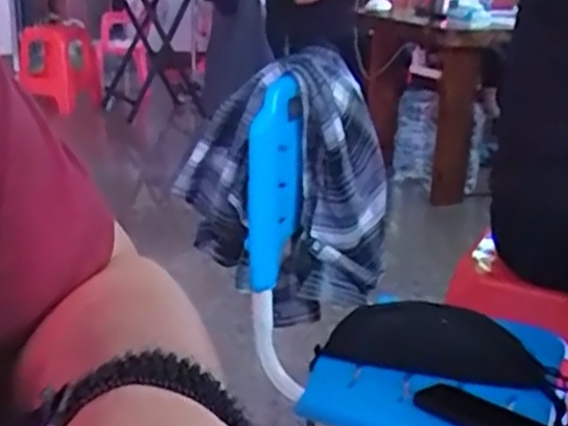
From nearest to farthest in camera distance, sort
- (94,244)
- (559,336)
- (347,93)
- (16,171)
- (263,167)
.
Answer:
1. (16,171)
2. (94,244)
3. (263,167)
4. (347,93)
5. (559,336)

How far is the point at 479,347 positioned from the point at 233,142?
1.586 feet

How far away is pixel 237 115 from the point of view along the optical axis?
3.808 feet

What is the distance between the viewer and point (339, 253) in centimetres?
117.0

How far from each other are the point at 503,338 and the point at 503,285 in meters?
0.286

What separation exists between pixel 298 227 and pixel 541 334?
0.497m

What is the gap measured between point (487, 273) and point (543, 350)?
172mm

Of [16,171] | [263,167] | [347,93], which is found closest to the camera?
[16,171]

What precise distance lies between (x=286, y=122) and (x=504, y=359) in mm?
474

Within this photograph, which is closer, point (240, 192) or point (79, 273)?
point (79, 273)

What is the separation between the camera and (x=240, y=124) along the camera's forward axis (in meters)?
1.156

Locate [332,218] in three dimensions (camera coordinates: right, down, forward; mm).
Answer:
(72, 8, 1165)

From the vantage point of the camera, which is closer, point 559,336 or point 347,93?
point 347,93

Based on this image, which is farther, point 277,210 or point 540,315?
point 540,315

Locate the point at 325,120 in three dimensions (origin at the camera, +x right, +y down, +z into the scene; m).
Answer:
(0.060, -0.135, 1.149)

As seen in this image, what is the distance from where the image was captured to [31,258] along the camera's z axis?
26.4cm

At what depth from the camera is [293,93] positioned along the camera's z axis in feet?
3.708

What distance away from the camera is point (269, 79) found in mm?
1131

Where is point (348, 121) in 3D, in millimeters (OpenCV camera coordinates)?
(94, -133, 1145)

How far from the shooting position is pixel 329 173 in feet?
3.804

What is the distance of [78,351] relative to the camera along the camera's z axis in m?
0.269

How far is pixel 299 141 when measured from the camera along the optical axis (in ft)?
3.753

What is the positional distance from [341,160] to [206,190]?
0.215 m
